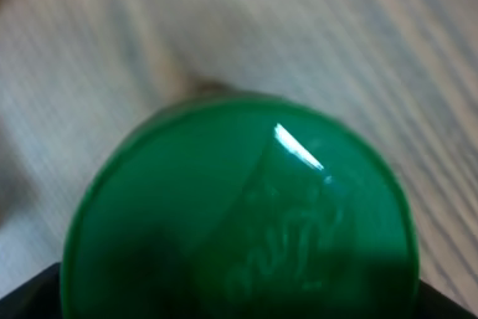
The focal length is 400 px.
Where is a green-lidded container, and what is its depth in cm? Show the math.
Pixel: (240, 260)
Opposite edges: (71, 229), (412, 227)
Size in the image = sqrt((412 - 71)^2 + (229 - 227)^2) = 341 px
Real size: about 6.4 cm
Depth = focal length * real size / size in the image = 400 * 6.4 / 341 = 7.5 cm
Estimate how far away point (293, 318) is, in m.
0.075
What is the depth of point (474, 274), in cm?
17.2
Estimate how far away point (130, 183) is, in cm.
7.3
